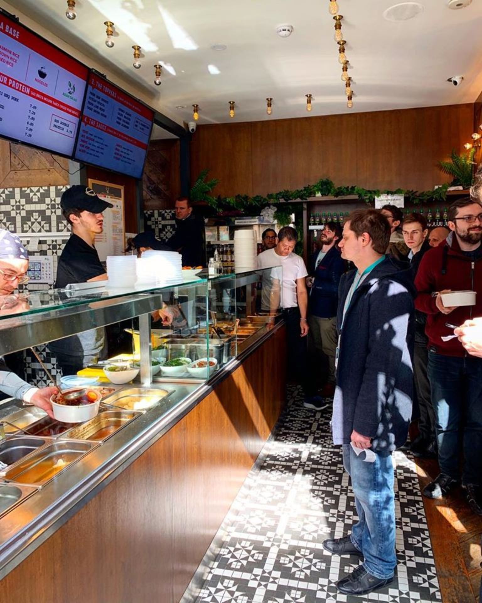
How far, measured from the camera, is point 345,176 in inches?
256

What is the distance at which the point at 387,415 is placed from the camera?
2.19m

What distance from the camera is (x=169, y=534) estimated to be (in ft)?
6.68

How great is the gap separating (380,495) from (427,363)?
1.90 m

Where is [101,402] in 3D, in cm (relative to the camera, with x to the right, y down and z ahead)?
(-61, 44, 212)

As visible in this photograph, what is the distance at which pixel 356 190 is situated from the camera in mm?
6215

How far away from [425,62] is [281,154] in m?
2.32

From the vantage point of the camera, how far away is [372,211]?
233 centimetres

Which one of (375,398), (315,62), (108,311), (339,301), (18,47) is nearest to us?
(108,311)

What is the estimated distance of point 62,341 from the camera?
233cm

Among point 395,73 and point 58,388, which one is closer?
point 58,388

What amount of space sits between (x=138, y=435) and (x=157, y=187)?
537cm

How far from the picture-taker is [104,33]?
13.2 feet

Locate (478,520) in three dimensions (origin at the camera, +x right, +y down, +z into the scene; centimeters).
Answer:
(141, 131, 291)

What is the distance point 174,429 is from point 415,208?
5.30 metres

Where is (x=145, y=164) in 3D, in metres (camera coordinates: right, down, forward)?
(-1.26, -1.81, 6.46)

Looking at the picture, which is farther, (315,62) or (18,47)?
(315,62)

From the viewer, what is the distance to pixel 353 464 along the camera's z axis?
7.63 feet

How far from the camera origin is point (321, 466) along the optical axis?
3686mm

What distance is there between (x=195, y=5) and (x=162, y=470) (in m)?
3.25

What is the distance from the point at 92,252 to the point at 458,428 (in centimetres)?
258

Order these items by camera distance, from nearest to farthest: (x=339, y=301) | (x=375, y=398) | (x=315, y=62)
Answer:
(x=375, y=398) < (x=339, y=301) < (x=315, y=62)

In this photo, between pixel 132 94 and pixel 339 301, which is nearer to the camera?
pixel 339 301
